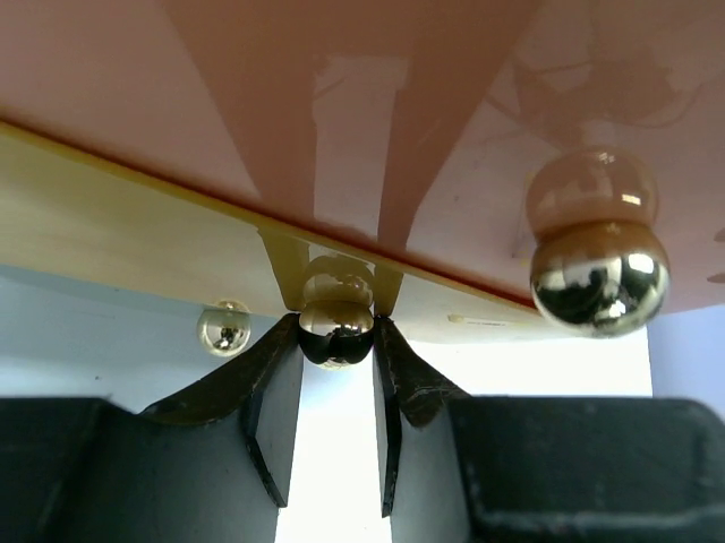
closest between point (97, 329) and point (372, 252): point (372, 252)
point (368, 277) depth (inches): 4.5
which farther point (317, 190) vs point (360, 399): point (360, 399)
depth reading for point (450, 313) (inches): 5.7
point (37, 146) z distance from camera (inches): 2.7
